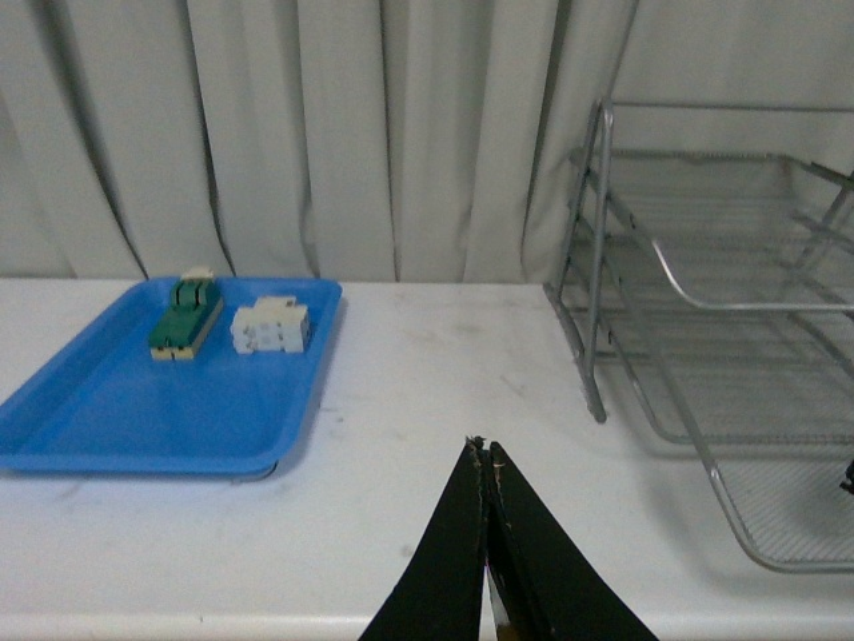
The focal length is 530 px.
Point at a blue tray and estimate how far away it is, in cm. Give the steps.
Pixel: (104, 407)
Edge pixels: (37, 373), (316, 377)
Apparent size = sqrt((316 - 37)^2 + (377 - 373)^2) = 279 px
Real size ≈ 27.0 cm
Distance = focal length * real size / apparent size = 530 * 27.0 / 279 = 51.3 cm
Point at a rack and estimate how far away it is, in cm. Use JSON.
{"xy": [749, 250], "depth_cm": 68.1}
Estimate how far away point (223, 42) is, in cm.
57.1
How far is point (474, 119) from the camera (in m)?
0.623
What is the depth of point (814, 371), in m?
0.574
